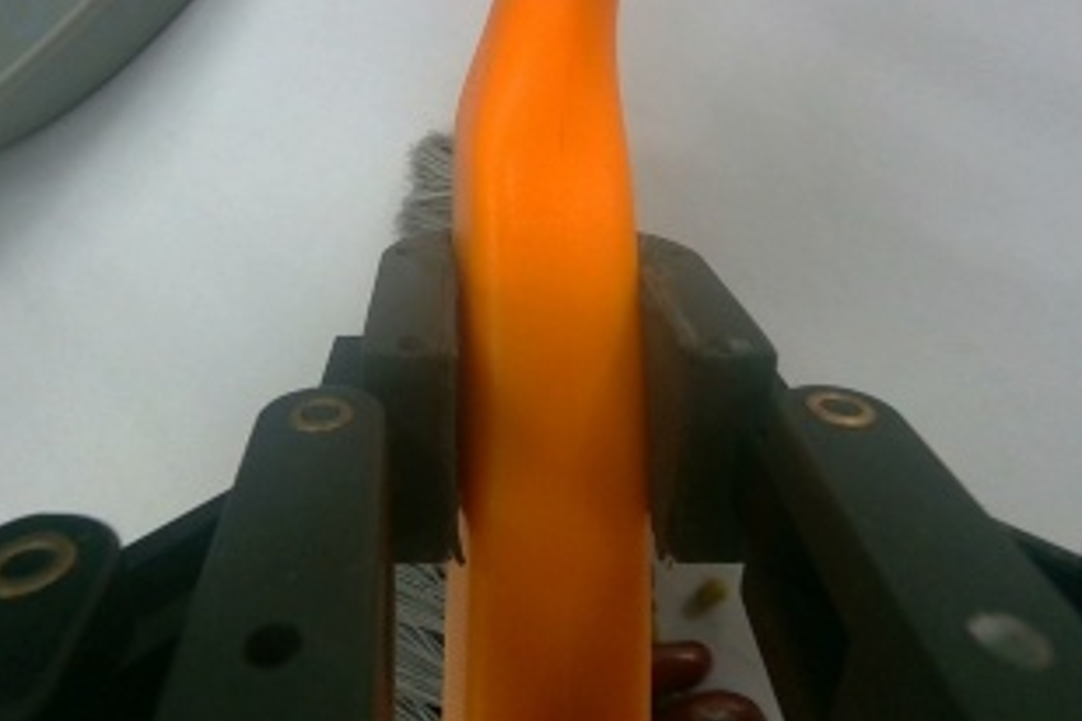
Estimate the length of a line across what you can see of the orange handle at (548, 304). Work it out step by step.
True span ≈ 1.9 cm
Endpoints: (463, 304), (635, 304)
Span in the image = 635 − 463 = 172 px
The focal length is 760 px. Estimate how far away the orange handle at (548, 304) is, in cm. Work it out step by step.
Depth = focal length × true span / span in the image = 760 × 1.9 / 172 = 8.4 cm
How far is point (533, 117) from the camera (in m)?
0.08
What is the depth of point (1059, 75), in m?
0.12
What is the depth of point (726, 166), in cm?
14.0
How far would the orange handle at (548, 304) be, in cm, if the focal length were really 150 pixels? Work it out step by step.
Depth = focal length × true span / span in the image = 150 × 1.9 / 172 = 1.7 cm
